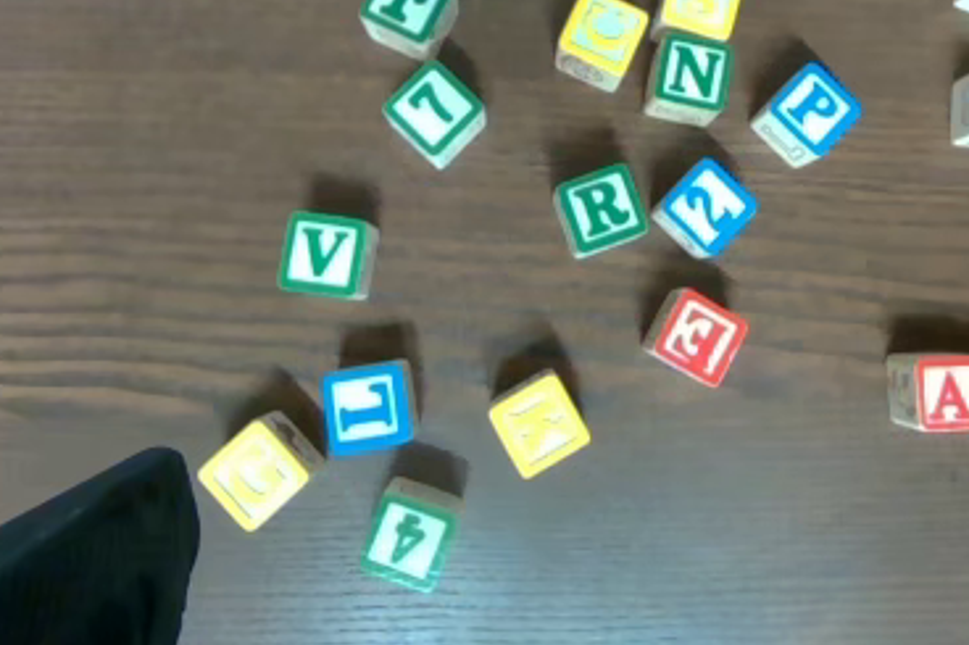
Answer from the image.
Q1. Along the gripper's forward direction, how far do the fingertips have left to the green cube at (409, 14) (mm)? Tell me briefly.
A1. Estimated 271mm.

Q2. Give the along-axis distance from the fingertip plane to the yellow cube at (535, 419). In mm, please. Tell me briefly.
A2. Roughly 189mm ahead of the tips.

Q3. Is the yellow cube at (535, 419) right of the gripper or left of it? Tell me briefly.
A3. Left.

Q4. Left or right: which way must the jaws travel to line up with the green cube at (409, 14)? Tell me briefly.
A4. Left, judging by the image.

